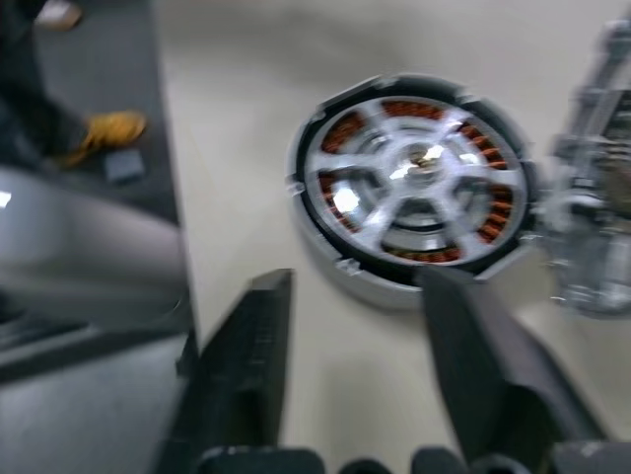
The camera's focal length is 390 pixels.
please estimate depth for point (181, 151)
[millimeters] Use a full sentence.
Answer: Seen from the camera, point (181, 151) lies at a depth of 185 millimeters.
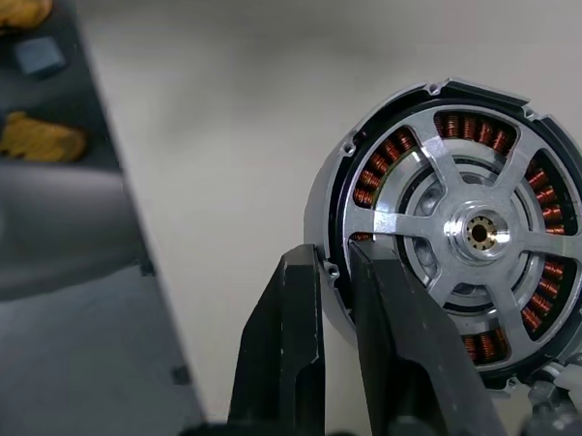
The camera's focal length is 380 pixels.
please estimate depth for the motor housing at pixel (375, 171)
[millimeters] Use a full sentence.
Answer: Seen from the camera, the motor housing at pixel (375, 171) lies at a depth of 101 millimeters.
